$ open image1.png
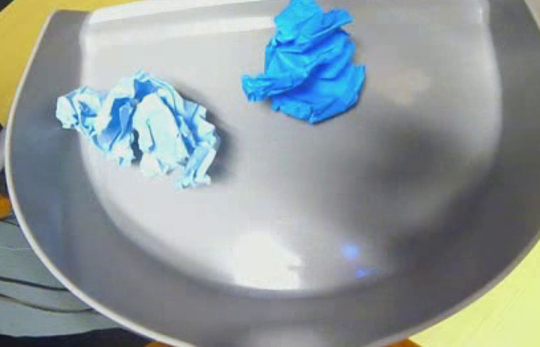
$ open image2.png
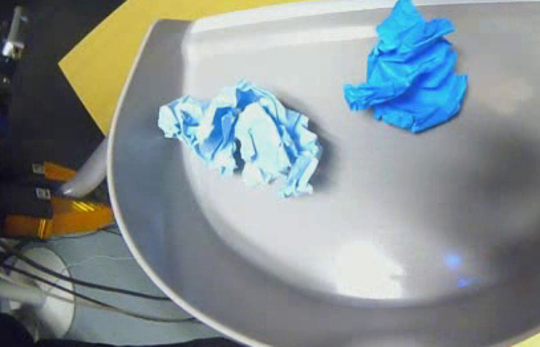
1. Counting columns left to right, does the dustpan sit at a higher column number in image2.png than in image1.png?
yes
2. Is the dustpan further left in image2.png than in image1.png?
no
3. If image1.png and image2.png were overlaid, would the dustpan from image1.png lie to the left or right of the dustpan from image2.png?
left
